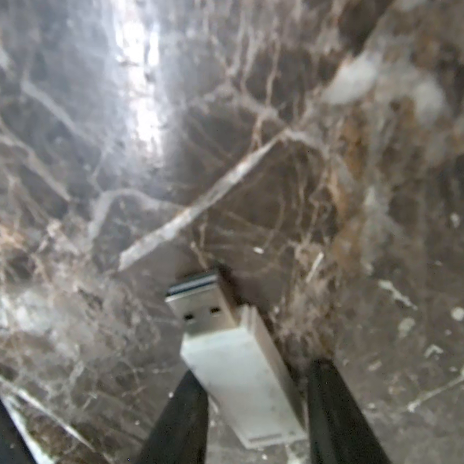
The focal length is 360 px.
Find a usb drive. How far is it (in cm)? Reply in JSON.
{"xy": [236, 351], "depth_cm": 8.1}
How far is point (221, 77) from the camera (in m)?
0.059
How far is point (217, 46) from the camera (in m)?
0.057
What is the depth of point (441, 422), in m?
0.105
